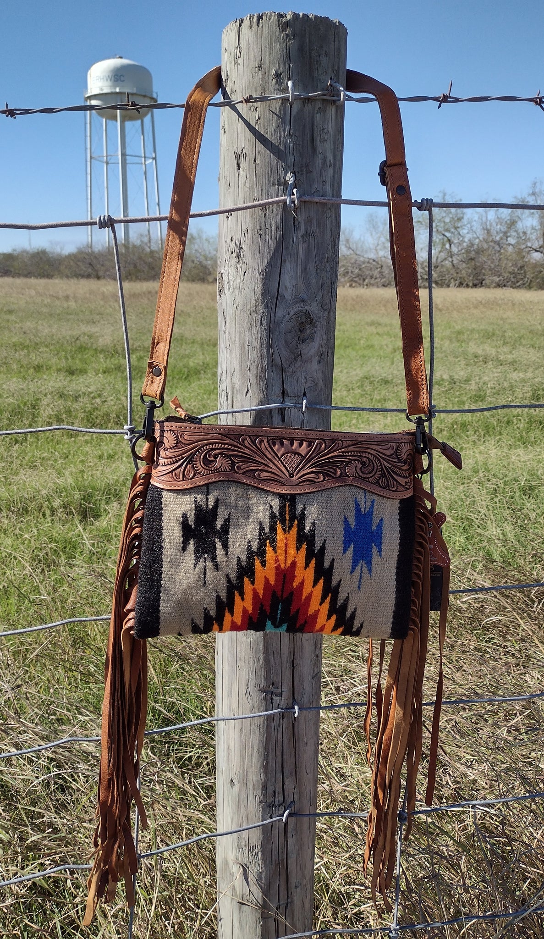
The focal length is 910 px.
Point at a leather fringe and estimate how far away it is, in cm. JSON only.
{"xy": [120, 715], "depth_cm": 85.5}
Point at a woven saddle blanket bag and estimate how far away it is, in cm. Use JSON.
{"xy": [281, 542], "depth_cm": 80.5}
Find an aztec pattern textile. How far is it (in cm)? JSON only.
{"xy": [275, 536], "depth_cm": 80.5}
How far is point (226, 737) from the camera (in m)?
0.948
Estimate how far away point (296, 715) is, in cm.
91.8
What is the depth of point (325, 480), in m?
0.807
